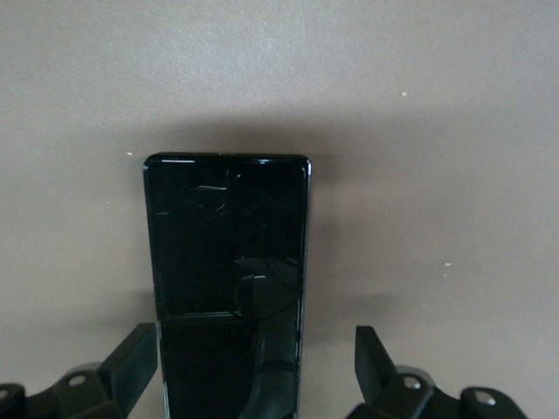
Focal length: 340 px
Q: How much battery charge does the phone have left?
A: Can't tell from the photo
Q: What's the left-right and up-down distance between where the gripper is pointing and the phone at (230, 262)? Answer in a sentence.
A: That's 1.2cm left and 3.9cm up.
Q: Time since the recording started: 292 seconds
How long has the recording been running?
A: The recording has been running for 292 seconds.
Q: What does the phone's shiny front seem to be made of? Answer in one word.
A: Glass
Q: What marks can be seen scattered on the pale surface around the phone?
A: A few tiny white specks
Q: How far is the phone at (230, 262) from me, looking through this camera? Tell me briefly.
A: Roughly 14.9cm from the viewpoint.
